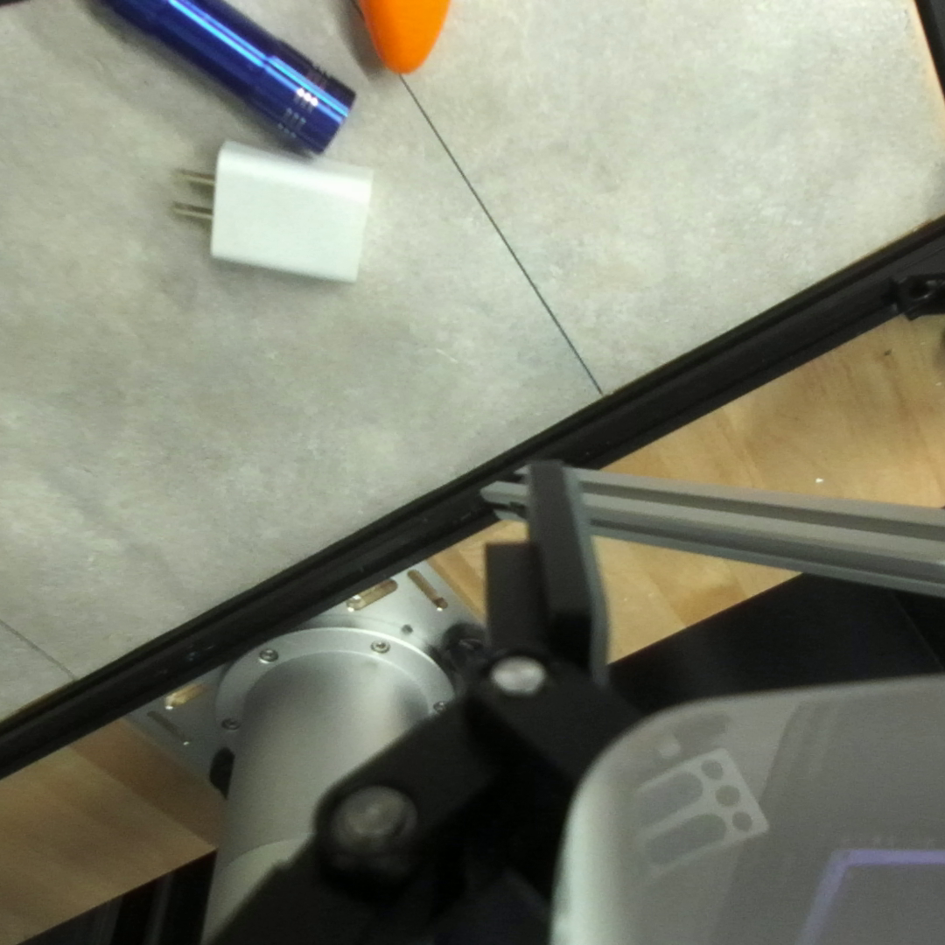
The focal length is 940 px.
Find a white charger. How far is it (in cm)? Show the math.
Position in the image: (285, 214)
Edge pixels: (213, 198), (364, 225)
Size in the image = sqrt((364 - 213)^2 + (225 - 198)^2) = 153 px
True size ≈ 5.1 cm
Distance = focal length * true size / size in the image = 940 * 5.1 / 153 = 31.3 cm
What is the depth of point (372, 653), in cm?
47.7
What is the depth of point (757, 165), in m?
0.353
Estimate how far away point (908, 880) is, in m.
0.066
